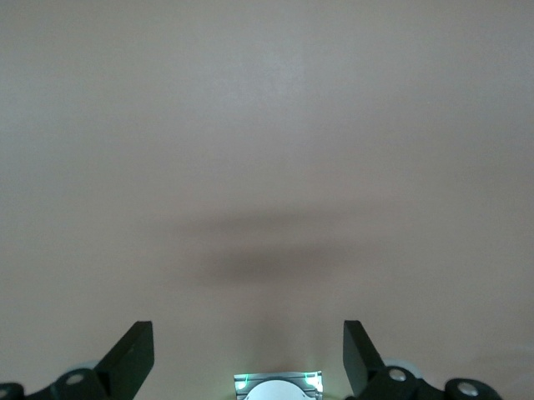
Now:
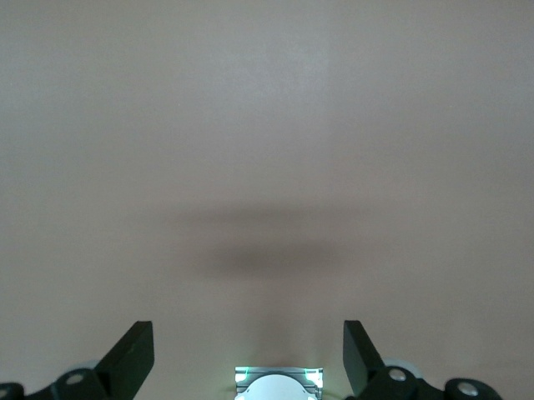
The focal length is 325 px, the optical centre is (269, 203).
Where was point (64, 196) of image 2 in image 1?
[55, 214]
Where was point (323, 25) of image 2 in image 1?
[296, 31]
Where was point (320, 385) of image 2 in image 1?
[320, 388]
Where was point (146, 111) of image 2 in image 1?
[129, 126]
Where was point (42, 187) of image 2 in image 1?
[33, 208]
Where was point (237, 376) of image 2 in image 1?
[236, 384]
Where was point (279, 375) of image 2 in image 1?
[279, 380]
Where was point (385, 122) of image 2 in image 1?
[364, 122]
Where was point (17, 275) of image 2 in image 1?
[14, 295]
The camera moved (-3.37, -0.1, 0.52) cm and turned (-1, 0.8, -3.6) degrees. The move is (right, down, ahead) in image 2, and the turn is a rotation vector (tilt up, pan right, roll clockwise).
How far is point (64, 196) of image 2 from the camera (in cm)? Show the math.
In image 1: (55, 214)
Lens distortion: small
Without the rotation = (55, 214) rotated by (1, -0.8, 3.6) degrees = (48, 195)
Disparity in x = 48 − 64 = -16 px
Pixels from centre = 48 − 269 = -221 px
Depth = (focal length × move right − pixels from centre × move ahead) ÷ disparity = (325 × (-3.37) − (-221) × 0.52) ÷ (-16) = (-1095.25 − (-114.92)) ÷ (-16) = -980.33 ÷ (-16) = 61.3 cm
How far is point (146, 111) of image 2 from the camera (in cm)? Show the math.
In image 1: (129, 126)
Lens distortion: small
Without the rotation = (129, 126) rotated by (1, -0.8, 3.6) degrees = (128, 111)
Disparity in x = 128 − 146 = -18 px
Pixels from centre = 128 − 269 = -141 px
Depth = (focal length × move right − pixels from centre × move ahead) ÷ disparity = (325 × (-3.37) − (-141) × 0.52) ÷ (-18) = (-1095.25 − (-73.32)) ÷ (-18) = -1021.93 ÷ (-18) = 56.8 cm
